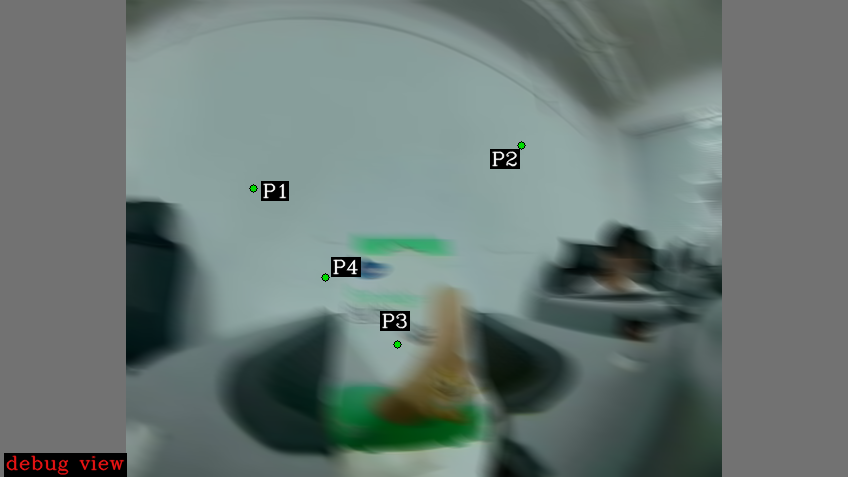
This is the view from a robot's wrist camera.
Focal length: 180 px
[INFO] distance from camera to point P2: 93 cm
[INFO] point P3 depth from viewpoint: 8 cm
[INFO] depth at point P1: 47 cm
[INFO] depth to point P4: 60 cm
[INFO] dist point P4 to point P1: 42 cm
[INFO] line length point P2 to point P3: 118 cm
